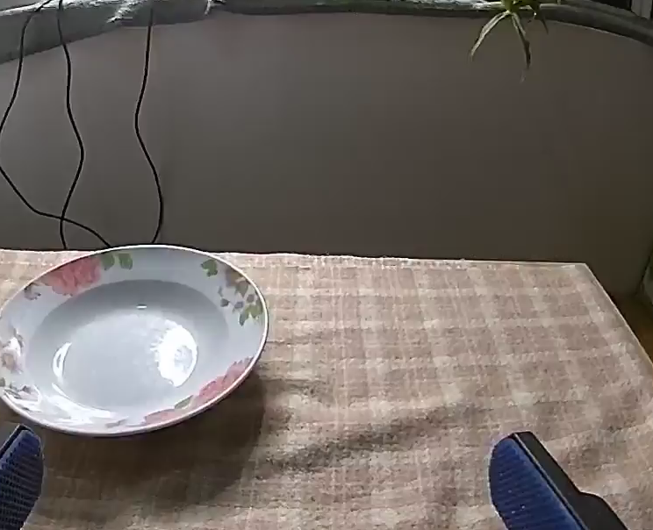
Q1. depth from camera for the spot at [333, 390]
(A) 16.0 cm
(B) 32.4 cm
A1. (B) 32.4 cm

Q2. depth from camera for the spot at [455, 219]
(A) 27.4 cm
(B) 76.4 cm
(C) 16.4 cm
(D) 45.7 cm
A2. (B) 76.4 cm

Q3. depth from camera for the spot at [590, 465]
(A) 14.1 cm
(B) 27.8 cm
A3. (B) 27.8 cm

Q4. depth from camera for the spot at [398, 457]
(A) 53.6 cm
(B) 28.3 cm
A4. (B) 28.3 cm

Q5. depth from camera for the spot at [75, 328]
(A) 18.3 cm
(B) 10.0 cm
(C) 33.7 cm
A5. (C) 33.7 cm

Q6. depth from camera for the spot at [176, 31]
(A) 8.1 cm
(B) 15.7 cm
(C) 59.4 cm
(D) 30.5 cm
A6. (C) 59.4 cm

